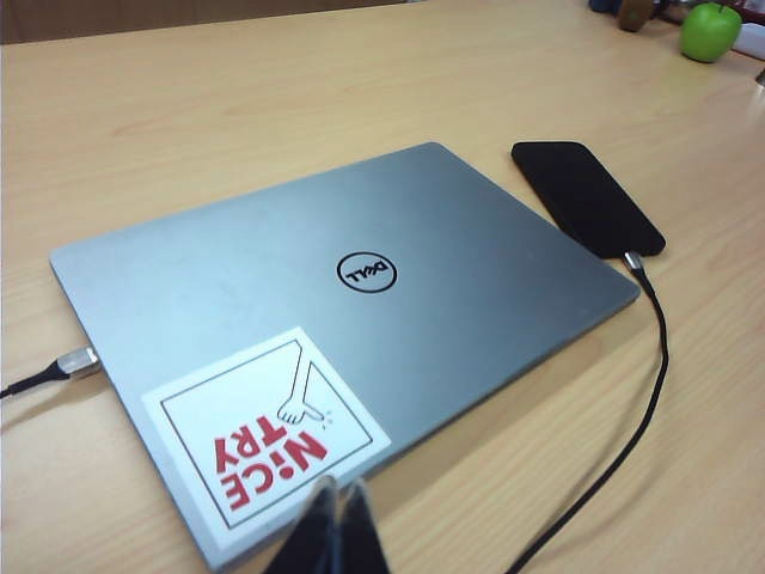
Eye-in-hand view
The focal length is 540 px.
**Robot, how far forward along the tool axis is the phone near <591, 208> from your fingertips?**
38.3 cm

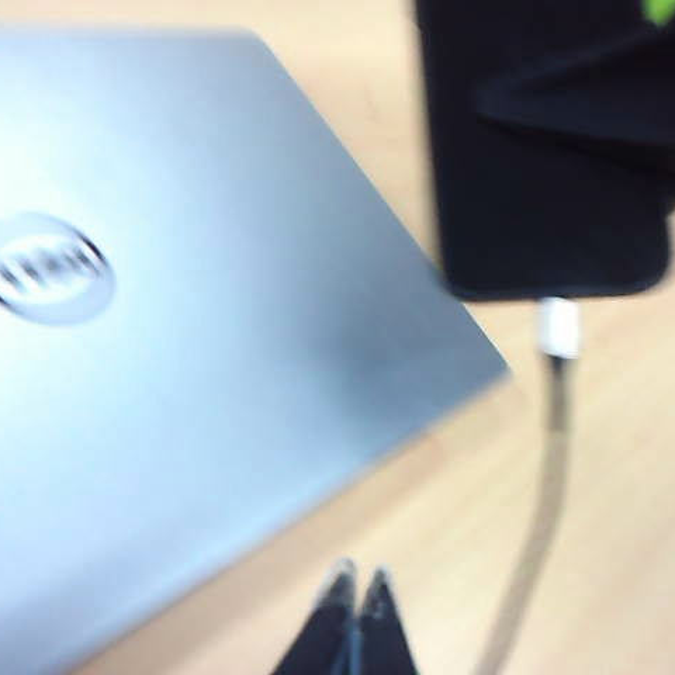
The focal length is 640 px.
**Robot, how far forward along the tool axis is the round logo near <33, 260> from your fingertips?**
13.9 cm

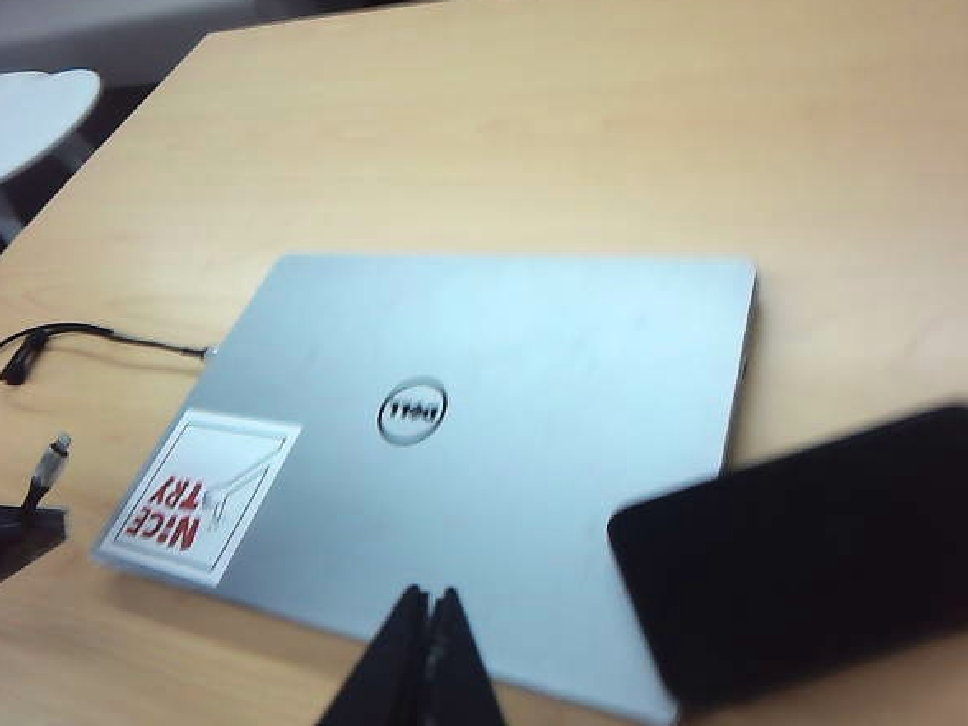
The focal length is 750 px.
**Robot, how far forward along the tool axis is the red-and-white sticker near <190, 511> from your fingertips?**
22.6 cm

